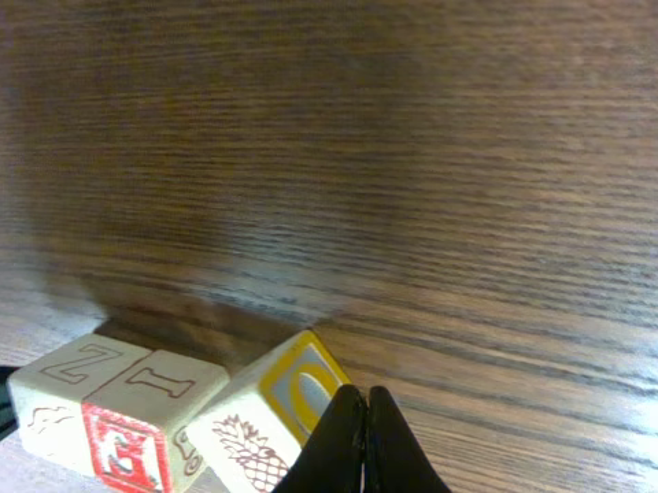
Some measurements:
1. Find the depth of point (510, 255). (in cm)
10.2 centimeters
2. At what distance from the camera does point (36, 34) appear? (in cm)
13.9 centimeters
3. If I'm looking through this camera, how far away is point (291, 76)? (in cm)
11.1 centimeters
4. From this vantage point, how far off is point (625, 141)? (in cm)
8.6 centimeters
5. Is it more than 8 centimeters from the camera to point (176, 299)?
yes
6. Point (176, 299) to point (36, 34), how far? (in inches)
3.6 inches
